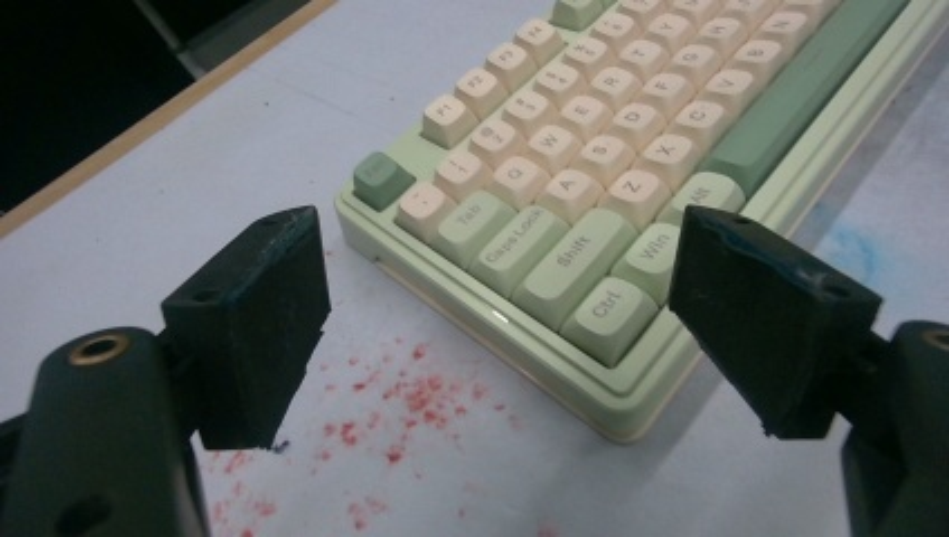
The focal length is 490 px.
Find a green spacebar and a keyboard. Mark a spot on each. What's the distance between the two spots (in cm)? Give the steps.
Green spacebar: pixel (746, 155), depth ≈ 14.9 cm
Keyboard: pixel (650, 106), depth ≈ 17.1 cm
Offset across the image ≈ 3.1 cm
Depth offset = 17.1 - 14.9 = 2.2 cm
Distance = √(offset across the image² + depth offset²) = √(3.1² + 2.2²) = 3.8 cm
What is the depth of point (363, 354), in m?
0.18
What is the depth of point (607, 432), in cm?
13.4
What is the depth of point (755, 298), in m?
0.08
